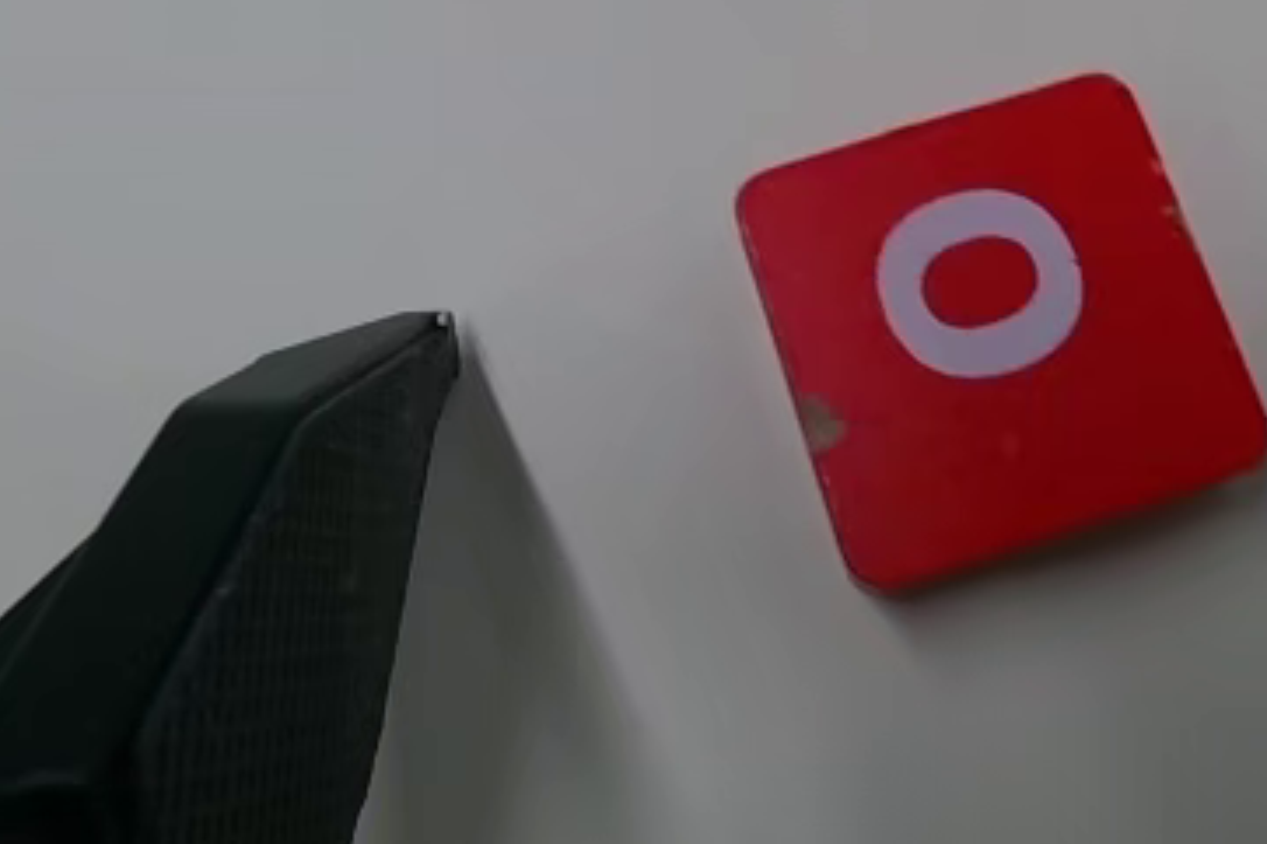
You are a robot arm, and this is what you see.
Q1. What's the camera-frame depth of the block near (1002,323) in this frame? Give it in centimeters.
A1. 9.4 centimeters.

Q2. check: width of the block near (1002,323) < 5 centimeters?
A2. Yes.

